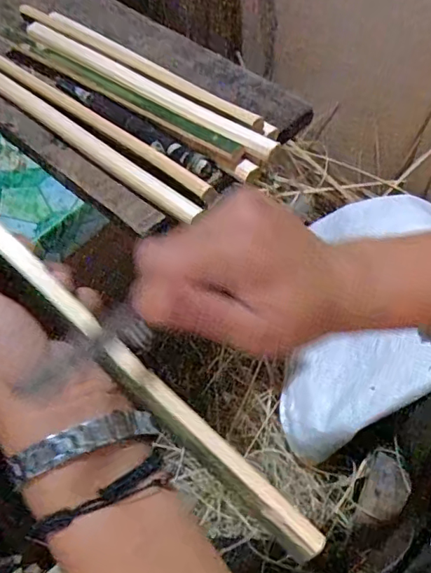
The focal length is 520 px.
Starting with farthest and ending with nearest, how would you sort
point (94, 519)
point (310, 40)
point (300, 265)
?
point (310, 40) > point (300, 265) > point (94, 519)

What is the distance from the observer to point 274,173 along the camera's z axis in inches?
31.47

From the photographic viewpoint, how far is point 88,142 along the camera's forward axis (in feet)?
1.599

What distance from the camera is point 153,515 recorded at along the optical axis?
0.225m

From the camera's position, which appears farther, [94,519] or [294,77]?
[294,77]

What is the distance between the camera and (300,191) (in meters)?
0.809

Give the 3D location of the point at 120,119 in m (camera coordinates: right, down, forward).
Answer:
(-0.087, -0.152, 0.497)

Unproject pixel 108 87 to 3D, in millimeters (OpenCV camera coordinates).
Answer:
(-100, -187, 514)

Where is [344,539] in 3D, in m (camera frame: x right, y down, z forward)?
(0.139, 0.275, 0.539)

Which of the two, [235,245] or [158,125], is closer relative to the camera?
[235,245]

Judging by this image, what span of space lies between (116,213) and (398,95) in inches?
21.04

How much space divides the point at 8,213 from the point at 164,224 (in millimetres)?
154

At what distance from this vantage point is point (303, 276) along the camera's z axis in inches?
9.50

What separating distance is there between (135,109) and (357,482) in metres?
0.463

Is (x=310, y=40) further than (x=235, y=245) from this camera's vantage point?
Yes

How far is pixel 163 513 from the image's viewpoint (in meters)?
0.228

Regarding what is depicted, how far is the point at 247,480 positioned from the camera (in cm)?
22.9

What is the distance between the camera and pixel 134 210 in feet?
1.452

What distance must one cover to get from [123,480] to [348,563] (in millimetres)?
392

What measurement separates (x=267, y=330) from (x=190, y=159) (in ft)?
0.833

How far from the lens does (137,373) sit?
9.61 inches

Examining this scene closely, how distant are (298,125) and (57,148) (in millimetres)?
225

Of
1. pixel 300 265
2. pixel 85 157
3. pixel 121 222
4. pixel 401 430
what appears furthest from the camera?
pixel 401 430
